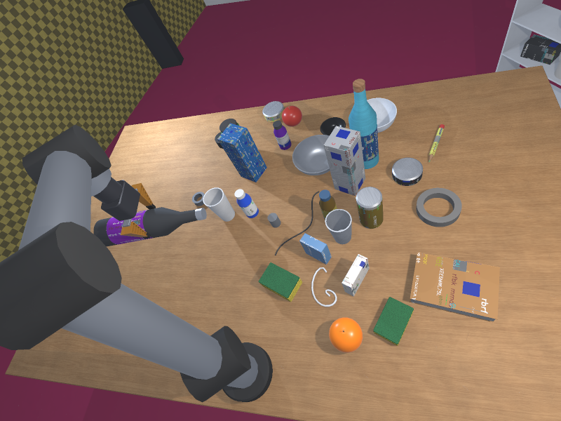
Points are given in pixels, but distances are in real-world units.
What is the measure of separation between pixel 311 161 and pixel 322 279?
41.6 cm

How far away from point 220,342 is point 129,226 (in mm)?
349

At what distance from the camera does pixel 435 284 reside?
782mm

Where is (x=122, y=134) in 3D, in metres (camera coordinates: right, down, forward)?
(-0.734, -0.353, 1.527)

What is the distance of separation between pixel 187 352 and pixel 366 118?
699 millimetres

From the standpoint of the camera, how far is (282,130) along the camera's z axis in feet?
3.663

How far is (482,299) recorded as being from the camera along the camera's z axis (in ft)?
2.422

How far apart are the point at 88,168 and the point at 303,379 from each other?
65.6cm

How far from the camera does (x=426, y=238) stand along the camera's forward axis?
0.876 m

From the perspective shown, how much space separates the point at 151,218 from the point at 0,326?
51.0 centimetres

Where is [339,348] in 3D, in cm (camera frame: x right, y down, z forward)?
(13.4, 31.4, 75.0)

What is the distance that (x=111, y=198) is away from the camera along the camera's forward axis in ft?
2.362

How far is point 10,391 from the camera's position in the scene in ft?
6.642

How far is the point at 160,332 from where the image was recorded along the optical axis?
48.6 cm

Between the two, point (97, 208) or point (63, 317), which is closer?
point (63, 317)

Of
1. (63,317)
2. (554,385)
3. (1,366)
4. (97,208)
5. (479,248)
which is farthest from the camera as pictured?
(1,366)

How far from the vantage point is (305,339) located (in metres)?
0.830

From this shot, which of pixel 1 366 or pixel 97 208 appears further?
pixel 1 366

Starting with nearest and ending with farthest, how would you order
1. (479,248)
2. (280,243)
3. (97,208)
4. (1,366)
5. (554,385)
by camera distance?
(554,385) → (479,248) → (280,243) → (97,208) → (1,366)

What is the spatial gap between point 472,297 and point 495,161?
420mm

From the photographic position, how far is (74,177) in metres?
0.532

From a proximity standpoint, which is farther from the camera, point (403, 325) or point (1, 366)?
point (1, 366)

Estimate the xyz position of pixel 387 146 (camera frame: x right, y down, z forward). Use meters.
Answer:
(0.346, -0.205, 1.064)
